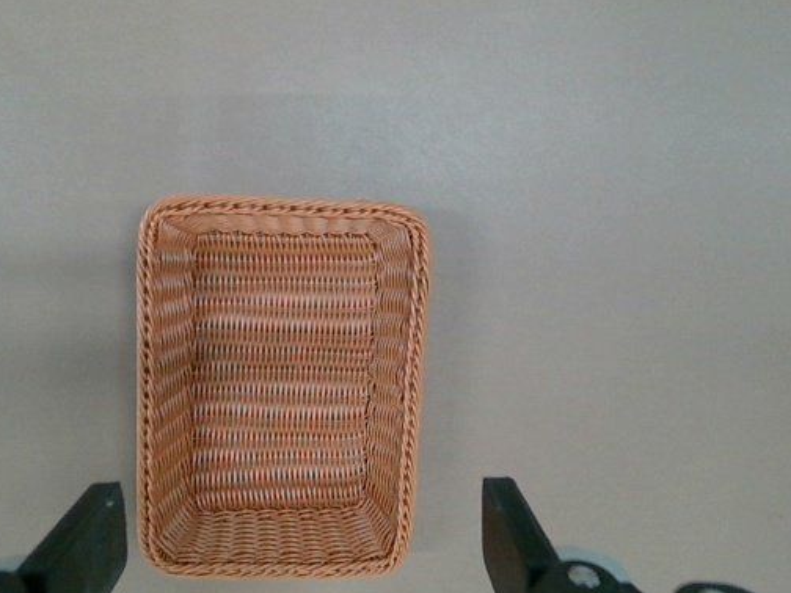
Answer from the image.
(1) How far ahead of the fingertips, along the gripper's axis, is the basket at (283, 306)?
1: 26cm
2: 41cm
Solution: 2
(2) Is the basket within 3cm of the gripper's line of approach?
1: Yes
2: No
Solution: 2
